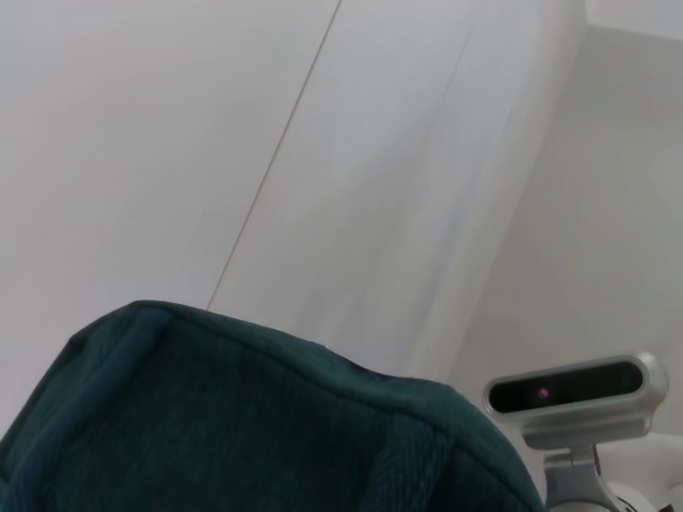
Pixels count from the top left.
What's the camera depth reading for the spot at (608, 114)? Round it. -> 5 feet.
how far away is the spot at (487, 99) from the camera in this shot
Round it. -> I'd estimate 4 feet.
What's the range from the camera to the spot at (571, 230)? Round it. -> 5 feet from the camera.
